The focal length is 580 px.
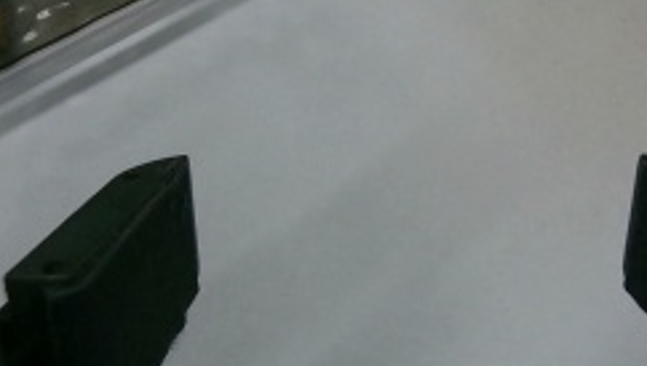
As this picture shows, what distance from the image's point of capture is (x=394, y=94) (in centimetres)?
21.9

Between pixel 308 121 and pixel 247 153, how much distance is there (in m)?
0.025

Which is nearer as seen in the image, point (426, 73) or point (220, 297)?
point (220, 297)

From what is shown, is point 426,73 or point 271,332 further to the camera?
point 426,73

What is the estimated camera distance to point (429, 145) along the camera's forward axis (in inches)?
8.30

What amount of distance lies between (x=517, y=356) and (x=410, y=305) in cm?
3.7

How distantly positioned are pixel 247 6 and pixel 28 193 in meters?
0.106

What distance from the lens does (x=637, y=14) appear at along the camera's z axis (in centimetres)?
24.0

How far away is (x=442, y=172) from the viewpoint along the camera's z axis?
0.206m

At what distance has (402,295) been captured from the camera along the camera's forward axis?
18.8cm

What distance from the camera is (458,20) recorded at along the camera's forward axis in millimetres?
235

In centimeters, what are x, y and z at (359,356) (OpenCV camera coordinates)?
(1.1, 5.3, 18.1)

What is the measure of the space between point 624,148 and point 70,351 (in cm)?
20.6

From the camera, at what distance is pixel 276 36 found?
0.228 metres

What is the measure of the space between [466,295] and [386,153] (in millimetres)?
57

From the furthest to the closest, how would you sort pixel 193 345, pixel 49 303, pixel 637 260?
pixel 193 345, pixel 637 260, pixel 49 303

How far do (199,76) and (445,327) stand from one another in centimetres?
12.6

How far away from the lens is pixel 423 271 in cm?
19.2

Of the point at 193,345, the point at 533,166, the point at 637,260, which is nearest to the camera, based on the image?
the point at 637,260

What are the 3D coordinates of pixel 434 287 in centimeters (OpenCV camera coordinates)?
(3.6, 3.4, 19.0)

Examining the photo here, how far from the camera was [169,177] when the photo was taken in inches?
3.59

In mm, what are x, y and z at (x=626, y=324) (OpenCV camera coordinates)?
(100, 47, 186)

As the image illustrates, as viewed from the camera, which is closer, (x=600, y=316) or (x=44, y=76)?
(x=600, y=316)
